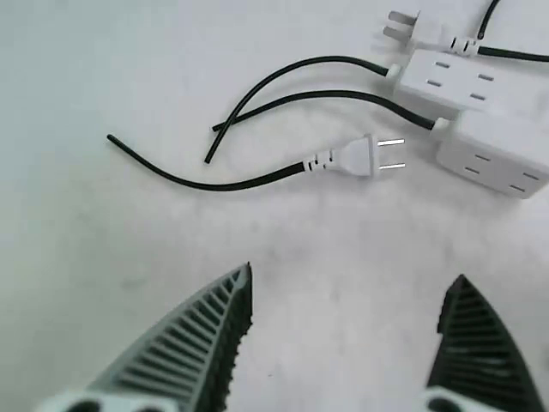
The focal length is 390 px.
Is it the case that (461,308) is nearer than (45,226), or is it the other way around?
(461,308)

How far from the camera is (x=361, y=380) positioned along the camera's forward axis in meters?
0.169

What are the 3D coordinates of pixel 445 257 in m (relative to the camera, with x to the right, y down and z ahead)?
(0.081, 0.025, 0.177)

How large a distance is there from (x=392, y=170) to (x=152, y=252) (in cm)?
12.4

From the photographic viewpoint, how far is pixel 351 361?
0.171 metres

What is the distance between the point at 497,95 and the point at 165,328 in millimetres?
172

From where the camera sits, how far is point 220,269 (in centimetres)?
18.7

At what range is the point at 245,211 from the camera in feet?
0.630

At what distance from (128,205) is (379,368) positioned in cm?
14.2

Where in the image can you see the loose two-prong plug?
(357, 157)

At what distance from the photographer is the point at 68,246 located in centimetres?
19.8

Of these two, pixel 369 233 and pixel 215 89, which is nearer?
pixel 369 233

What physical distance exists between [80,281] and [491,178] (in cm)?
20.0

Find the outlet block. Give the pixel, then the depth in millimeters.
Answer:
(494, 154), 163 millimeters

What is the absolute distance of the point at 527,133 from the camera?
164mm

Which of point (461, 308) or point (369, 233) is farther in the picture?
point (369, 233)

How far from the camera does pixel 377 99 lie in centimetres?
18.9

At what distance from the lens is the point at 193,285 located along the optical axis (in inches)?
7.34

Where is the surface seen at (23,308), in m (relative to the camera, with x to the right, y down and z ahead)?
(-0.120, 0.053, 0.194)
